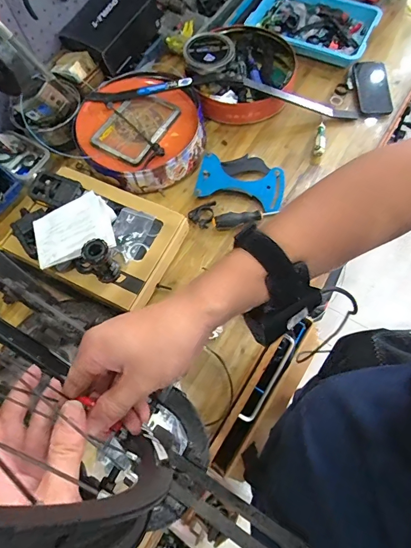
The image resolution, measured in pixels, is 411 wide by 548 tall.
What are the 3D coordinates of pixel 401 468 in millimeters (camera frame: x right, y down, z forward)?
(126, 125, 248)

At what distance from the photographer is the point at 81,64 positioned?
867 millimetres

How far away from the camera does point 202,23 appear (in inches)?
38.58

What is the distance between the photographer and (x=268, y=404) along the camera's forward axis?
0.86m

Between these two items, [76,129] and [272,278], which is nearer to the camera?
[272,278]

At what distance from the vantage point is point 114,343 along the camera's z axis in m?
0.27

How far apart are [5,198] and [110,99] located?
1.082 ft

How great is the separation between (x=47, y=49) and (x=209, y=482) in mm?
1000

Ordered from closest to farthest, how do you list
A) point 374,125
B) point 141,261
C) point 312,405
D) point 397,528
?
point 397,528
point 312,405
point 141,261
point 374,125

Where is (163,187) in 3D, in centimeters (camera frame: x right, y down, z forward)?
(-9.8, -19.9, 84.7)

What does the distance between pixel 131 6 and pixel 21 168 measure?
0.48m

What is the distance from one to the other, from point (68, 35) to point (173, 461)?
935mm

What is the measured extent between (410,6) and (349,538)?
137.9cm

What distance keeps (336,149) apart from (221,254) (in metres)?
0.40

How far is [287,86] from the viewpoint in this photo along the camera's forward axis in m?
0.95

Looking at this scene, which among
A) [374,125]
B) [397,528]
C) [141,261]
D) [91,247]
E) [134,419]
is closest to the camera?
[397,528]

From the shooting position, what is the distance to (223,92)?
915 millimetres

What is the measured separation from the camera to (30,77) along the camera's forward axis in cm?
78.8

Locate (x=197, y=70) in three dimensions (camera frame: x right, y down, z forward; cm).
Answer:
(-1.9, -48.6, 87.3)

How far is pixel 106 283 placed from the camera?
71.0 cm

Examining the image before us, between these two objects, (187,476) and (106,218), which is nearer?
(187,476)

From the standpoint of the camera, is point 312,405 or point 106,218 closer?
point 312,405

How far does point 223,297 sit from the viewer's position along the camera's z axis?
27.8cm
